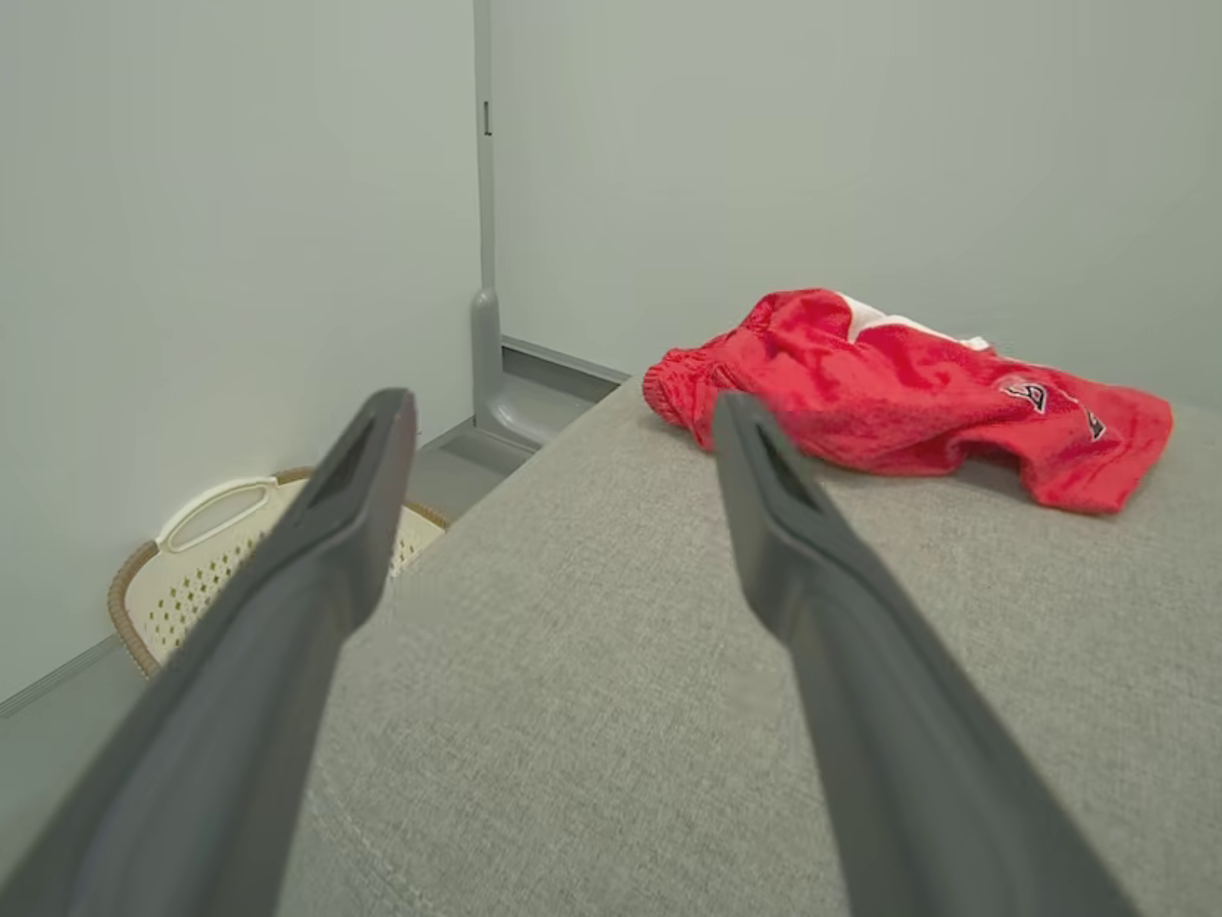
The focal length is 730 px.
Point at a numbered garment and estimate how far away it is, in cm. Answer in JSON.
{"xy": [898, 397], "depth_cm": 35.4}
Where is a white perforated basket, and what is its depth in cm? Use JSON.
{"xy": [167, 581], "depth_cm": 61.1}
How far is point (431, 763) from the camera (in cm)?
24.8
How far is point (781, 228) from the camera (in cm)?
84.3
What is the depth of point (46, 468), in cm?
51.8
